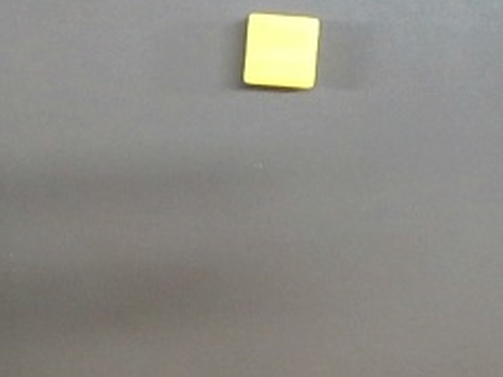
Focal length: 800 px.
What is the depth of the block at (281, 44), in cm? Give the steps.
Actual size ≈ 5.1 cm
Endpoints: (278, 88), (284, 16)
Apparent size = √((284 − 278)² + (88 − 16)²) = 72 px
Distance = focal length × actual size / apparent size = 800 × 5.1 / 72 = 56.7 cm
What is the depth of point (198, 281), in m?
0.635
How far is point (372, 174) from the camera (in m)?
0.620
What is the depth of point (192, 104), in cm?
61.7
